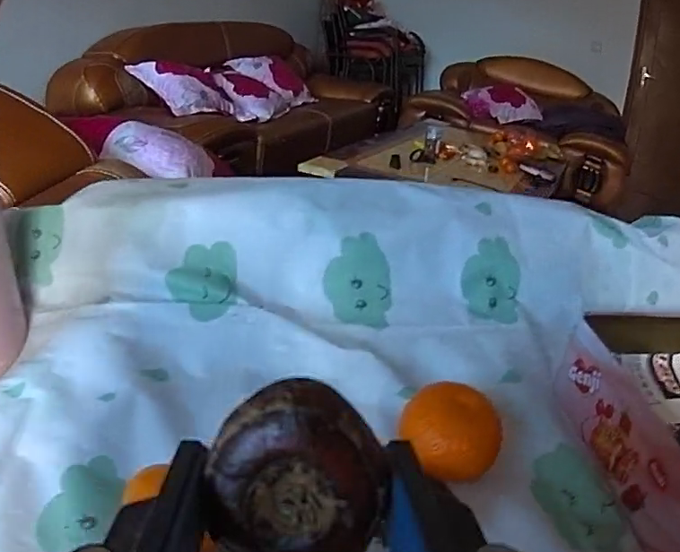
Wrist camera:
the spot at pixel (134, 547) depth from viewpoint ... 7.4 centimeters
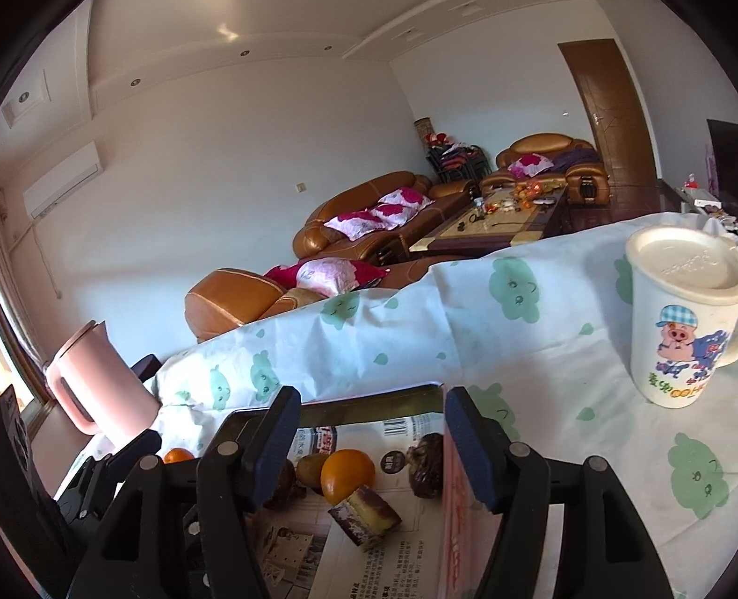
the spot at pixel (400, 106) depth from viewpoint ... 372.7 centimeters
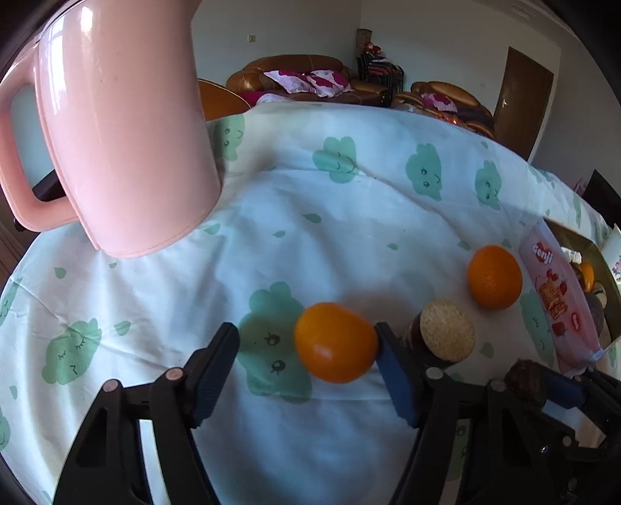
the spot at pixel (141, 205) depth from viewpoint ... 13.3 centimeters
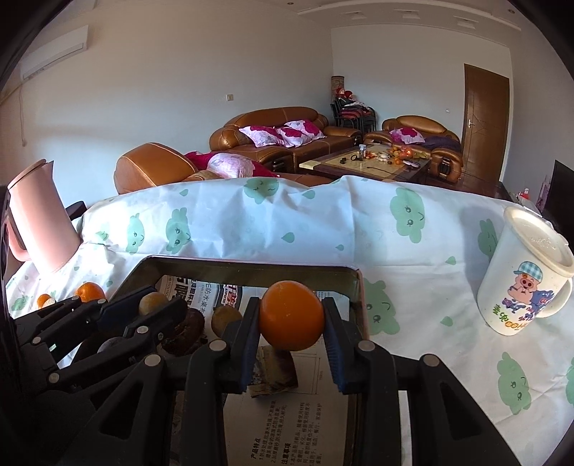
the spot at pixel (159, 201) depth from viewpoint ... 27.4 centimeters
